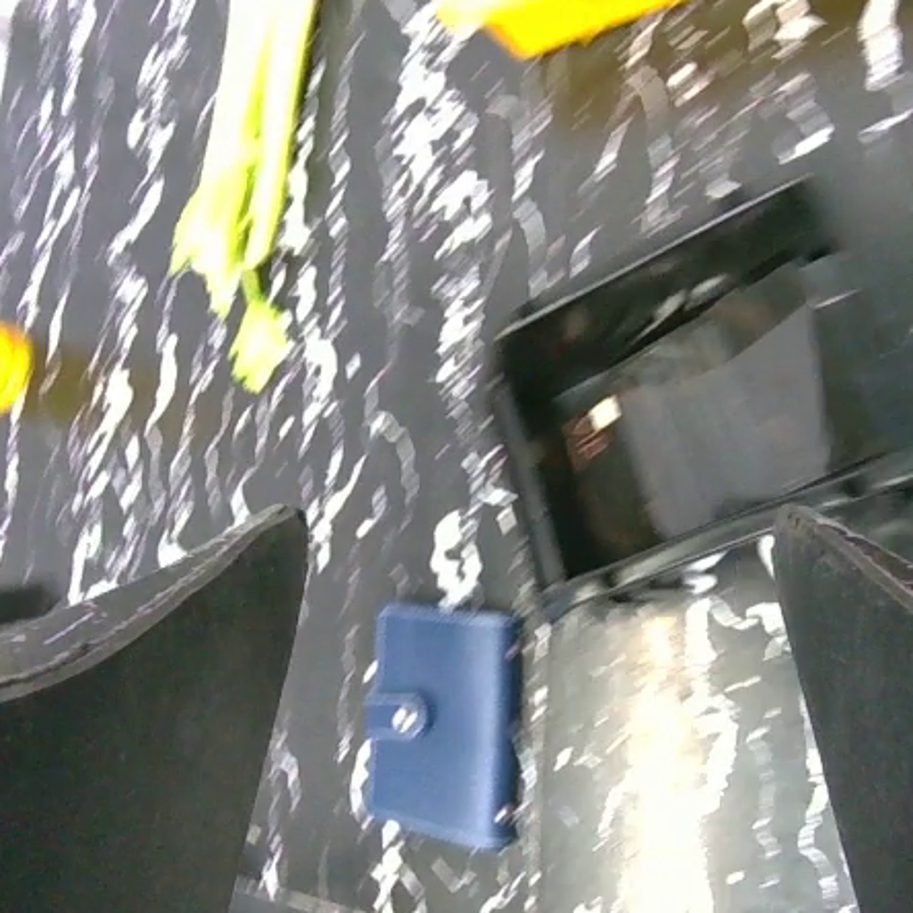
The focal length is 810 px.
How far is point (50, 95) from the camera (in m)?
0.699
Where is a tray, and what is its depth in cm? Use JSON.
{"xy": [527, 461], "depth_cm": 35.5}
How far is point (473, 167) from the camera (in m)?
0.455
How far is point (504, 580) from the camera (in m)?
0.397
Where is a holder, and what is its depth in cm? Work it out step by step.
Pixel: (443, 724)
Edge pixels: (439, 837), (445, 608)
Span in pixels = sqrt((445 - 439)^2 + (837 - 608)^2) = 229 px
True span ≈ 10.5 cm
Distance = focal length * true span / span in pixels = 810 * 10.5 / 229 = 37.1 cm
